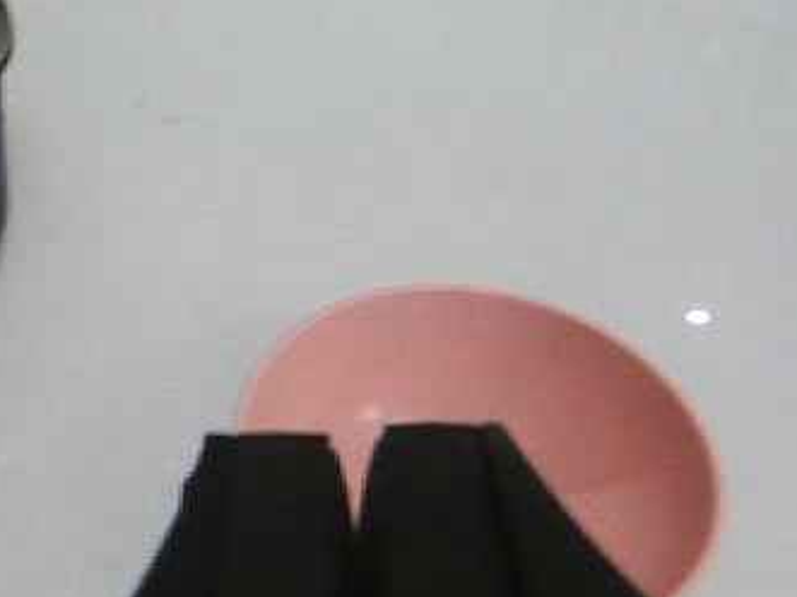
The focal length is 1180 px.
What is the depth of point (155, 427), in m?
0.399
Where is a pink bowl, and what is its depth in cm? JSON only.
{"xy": [449, 355], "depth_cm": 38.3}
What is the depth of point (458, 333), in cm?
38.2
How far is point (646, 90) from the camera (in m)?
0.635
